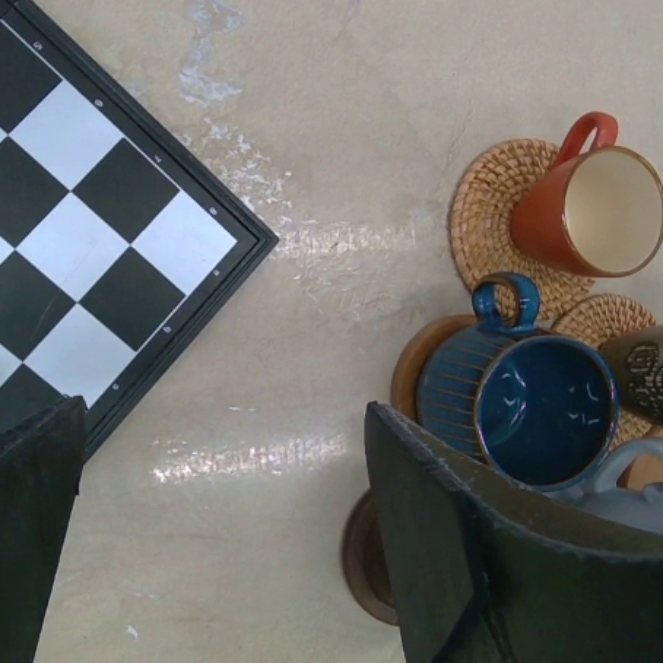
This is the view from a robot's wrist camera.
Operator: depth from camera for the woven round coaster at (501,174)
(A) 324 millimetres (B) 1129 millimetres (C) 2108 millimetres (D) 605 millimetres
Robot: A
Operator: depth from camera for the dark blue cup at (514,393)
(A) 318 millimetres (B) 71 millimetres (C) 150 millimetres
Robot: A
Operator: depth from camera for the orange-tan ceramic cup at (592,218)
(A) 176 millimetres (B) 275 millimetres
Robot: B
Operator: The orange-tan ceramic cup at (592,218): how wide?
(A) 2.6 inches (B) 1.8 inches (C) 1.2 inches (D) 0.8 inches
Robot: A
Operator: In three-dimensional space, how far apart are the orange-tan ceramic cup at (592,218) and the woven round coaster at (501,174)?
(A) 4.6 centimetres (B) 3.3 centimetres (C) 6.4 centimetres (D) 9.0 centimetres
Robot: C
